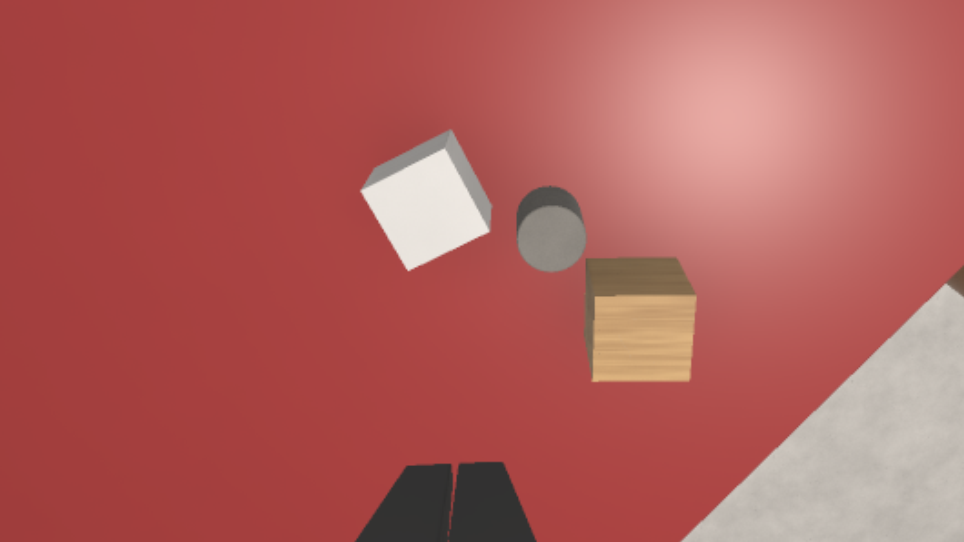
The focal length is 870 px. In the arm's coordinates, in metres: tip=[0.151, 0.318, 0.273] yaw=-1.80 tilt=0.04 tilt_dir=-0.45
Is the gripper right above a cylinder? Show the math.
Cylinder: at (550, 230)
Spot straight below the gripper: (494, 111)
Offset right in the picture ≈ 0.024 m
Offset up in the picture ≈ -0.048 m
Picture right, in the arm's axes = (cos(yaw), sin(yaw)) = (cos(-1.80), sin(-1.80)) = (-0.227, -0.974)
Picture up, in the arm's axes = (-sin(yaw), cos(yaw)) = (0.974, -0.227)
Move = offset right × picture right + offset up × picture up = 0.024 × (-0.227, -0.974) + (-0.048) × (0.974, -0.227) = (-0.052, -0.012) m
New position = tip + move = (0.151, 0.318) + (-0.052, -0.012) = (0.099, 0.306) m
Distance to move = √((-0.052)² + (-0.012)²) = 0.053 m
Lined up (within 0.02 m)? 0.053 ≥ 0.02, so no
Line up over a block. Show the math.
Block: at (428, 200)
Spot straight below the gripper: (494, 111)
Offset right in the picture ≈ -0.030 m
Offset up in the picture ≈ -0.031 m
Picture right, in the arm's axes = (cos(yaw), sin(yaw)) = (cos(-1.80), sin(-1.80)) = (-0.227, -0.974)
Picture up, in the arm's axes = (-sin(yaw), cos(yaw)) = (0.974, -0.227)
Move = offset right × picture right + offset up × picture up = -0.030 × (-0.227, -0.974) + (-0.031) × (0.974, -0.227) = (-0.023, 0.036) m
New position = tip + move = (0.151, 0.318) + (-0.023, 0.036) = (0.128, 0.354) m
Distance to move = √((-0.023)² + 0.036²) = 0.043 m
Lined up to begin with (within 0.02 m)? 0.043 ≥ 0.02, so no
